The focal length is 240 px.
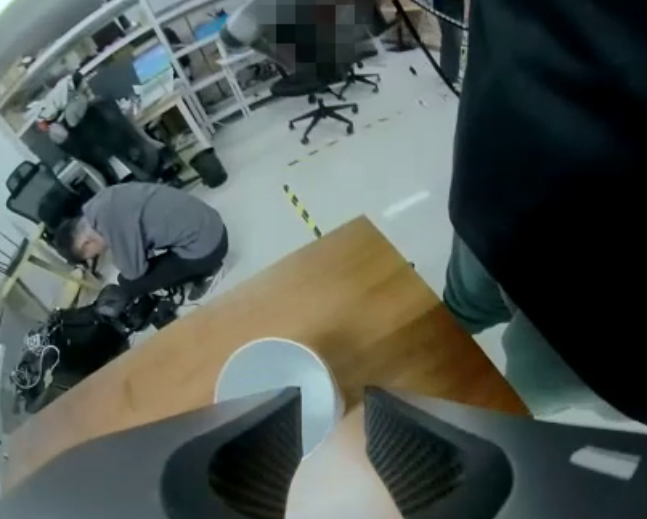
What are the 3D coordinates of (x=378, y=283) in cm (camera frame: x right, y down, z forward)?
(5.9, 2.6, 25.4)

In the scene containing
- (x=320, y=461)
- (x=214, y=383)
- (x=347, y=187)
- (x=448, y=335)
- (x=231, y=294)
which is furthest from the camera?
(x=347, y=187)

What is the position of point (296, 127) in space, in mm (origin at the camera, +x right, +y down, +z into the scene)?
(-260, -1222, 2087)

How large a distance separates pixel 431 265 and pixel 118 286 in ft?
6.294

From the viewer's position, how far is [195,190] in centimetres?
191.0

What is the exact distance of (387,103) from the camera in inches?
79.29

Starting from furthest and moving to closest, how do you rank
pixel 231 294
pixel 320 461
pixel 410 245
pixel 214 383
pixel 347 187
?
pixel 347 187 → pixel 410 245 → pixel 231 294 → pixel 214 383 → pixel 320 461

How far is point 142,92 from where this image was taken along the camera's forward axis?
157.6cm

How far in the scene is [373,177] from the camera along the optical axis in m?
1.481

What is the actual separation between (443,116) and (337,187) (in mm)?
1209

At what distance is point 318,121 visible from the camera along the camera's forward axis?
6.213ft

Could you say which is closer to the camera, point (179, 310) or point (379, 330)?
point (379, 330)

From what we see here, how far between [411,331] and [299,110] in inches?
105.92

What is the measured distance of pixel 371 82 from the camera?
222.9cm

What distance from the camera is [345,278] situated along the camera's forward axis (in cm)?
26.7

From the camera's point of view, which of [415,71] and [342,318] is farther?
[415,71]

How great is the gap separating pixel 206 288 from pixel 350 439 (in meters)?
1.296

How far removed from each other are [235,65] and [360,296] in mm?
2993

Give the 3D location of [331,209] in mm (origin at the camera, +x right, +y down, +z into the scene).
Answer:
(46, -294, 1407)

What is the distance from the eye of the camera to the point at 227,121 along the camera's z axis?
2.636 metres

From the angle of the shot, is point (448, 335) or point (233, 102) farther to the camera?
point (233, 102)

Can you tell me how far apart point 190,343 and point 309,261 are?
179 mm

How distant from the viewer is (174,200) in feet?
3.159
